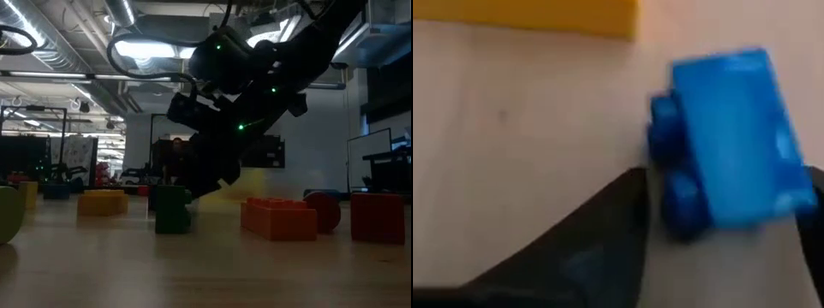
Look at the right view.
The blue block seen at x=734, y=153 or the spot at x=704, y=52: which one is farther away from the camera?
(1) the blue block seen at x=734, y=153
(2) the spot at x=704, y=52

2

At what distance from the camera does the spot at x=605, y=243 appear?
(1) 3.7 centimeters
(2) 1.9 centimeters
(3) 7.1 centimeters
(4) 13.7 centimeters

3

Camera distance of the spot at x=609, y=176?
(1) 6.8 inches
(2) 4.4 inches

2

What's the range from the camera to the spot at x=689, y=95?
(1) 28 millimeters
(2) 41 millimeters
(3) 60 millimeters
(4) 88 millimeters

4

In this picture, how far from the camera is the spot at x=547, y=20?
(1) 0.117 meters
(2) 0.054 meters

1

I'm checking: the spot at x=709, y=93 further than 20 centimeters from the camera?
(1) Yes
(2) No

2

